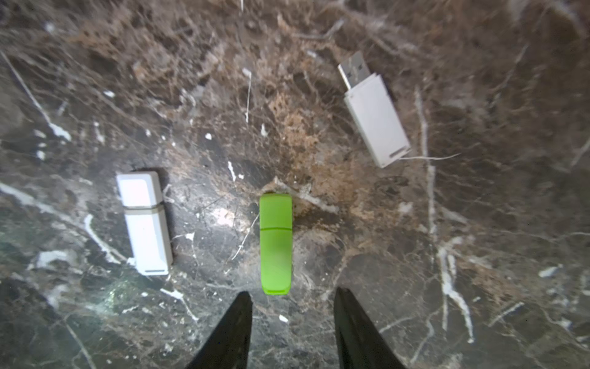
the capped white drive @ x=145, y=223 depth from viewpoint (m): 0.112
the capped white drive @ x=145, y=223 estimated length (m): 0.058
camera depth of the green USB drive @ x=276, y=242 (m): 0.118
